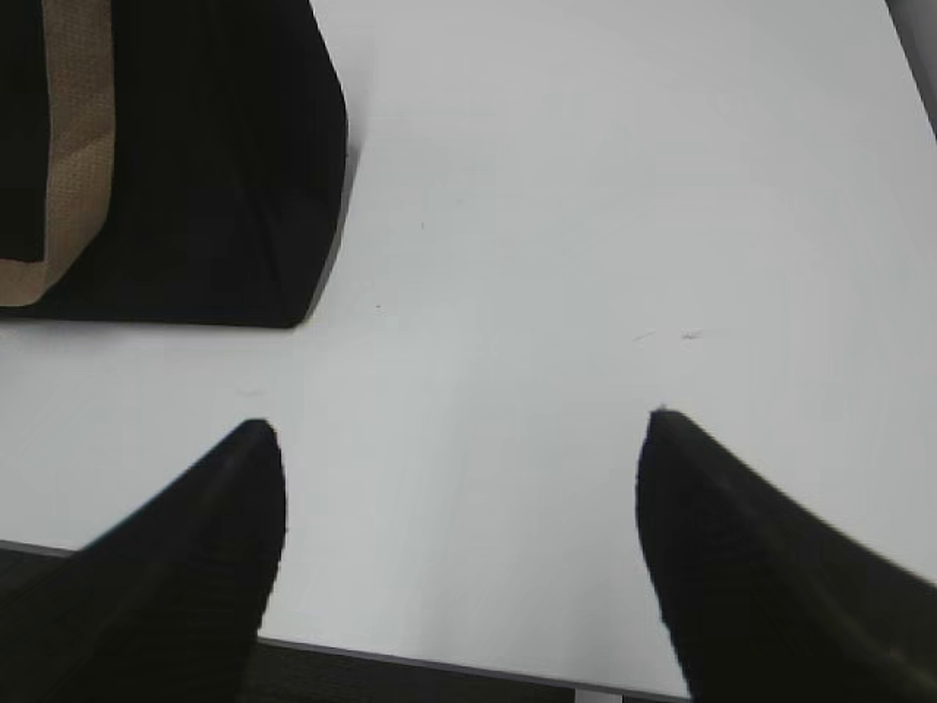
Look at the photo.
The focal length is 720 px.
**The bag at pixel <221, 176> sits on which side of the fingers, left or right?**
Left.

**By how much should the gripper move forward to bring its tips level with the bag at pixel <221, 176>? No need to be exact.**
0.22 metres.

